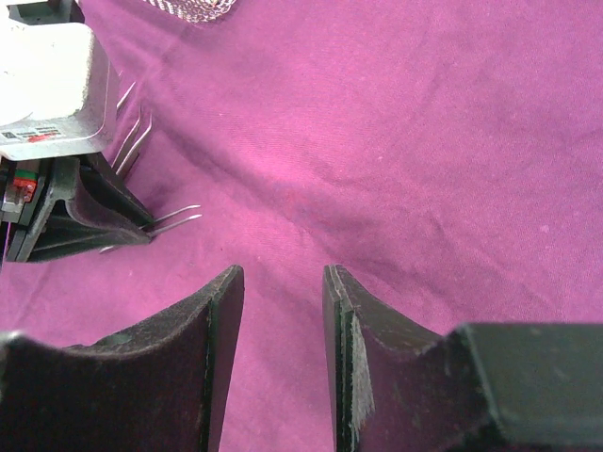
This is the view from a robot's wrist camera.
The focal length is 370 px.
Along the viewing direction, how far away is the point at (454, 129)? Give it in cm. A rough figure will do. 21 cm.
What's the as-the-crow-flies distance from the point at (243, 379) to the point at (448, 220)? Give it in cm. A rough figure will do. 17 cm.
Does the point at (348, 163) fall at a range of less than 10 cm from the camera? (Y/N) N.
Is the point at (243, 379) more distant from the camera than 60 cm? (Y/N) N.
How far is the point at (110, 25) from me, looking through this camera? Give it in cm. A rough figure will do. 30 cm.
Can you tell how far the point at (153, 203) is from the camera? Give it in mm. 285 mm.
